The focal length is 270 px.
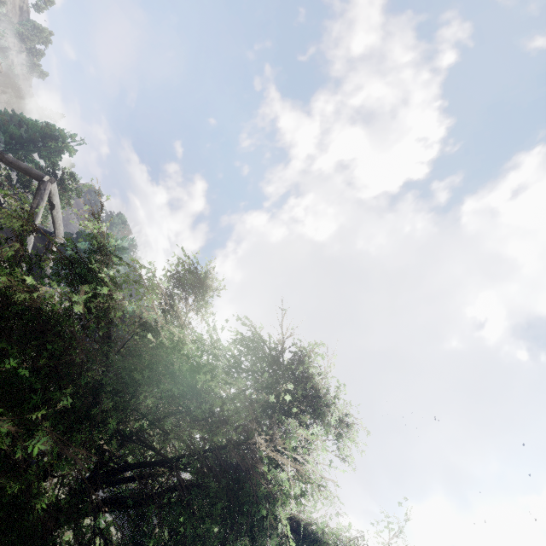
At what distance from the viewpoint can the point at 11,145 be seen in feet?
81.0

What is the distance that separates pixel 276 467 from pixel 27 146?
114 ft

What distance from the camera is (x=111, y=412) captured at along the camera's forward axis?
345cm

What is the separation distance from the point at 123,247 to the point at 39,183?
21.3 meters

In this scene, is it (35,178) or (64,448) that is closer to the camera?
(64,448)

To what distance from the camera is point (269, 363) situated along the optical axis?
156 inches

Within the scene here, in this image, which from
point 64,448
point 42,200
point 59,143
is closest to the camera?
point 64,448

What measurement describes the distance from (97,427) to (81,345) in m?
1.42

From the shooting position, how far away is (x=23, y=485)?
1626 millimetres

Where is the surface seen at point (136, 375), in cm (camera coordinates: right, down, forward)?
(-181, 136, 361)

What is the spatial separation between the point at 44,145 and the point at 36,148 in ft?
3.09

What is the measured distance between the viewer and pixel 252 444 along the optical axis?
2576 mm

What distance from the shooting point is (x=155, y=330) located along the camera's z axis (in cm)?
556

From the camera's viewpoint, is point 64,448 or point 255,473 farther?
point 255,473

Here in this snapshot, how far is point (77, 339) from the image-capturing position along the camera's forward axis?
2.46 m

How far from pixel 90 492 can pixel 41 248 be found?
17948 mm

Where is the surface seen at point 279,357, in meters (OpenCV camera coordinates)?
(0.09, 1.14, 3.67)

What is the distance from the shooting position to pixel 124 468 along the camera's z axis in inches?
132

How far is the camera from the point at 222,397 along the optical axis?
275 cm

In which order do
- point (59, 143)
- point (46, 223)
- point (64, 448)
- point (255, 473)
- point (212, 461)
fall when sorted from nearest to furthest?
point (64, 448) < point (255, 473) < point (212, 461) < point (46, 223) < point (59, 143)

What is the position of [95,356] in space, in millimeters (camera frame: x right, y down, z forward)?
(-1721, 805, 2641)

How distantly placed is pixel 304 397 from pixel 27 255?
13.6 feet
